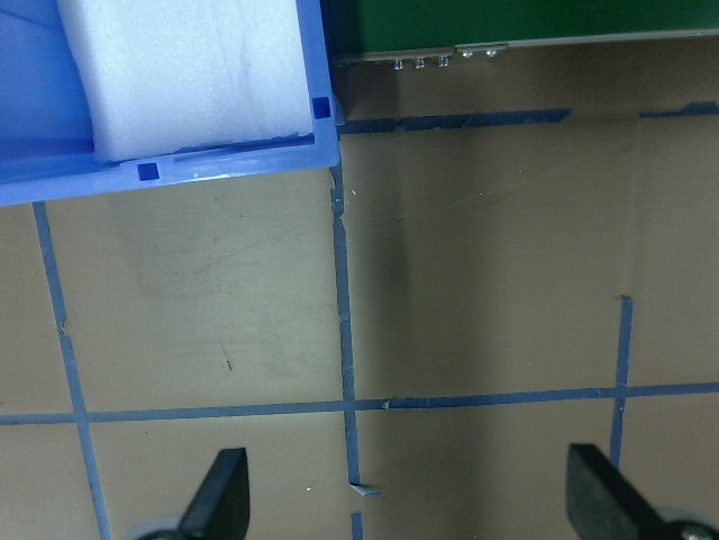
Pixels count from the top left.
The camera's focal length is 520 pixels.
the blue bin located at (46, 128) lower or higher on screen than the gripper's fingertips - higher
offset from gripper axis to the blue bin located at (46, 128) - 217 millimeters left, then 129 millimeters up
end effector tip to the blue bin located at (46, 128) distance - 314 millimeters
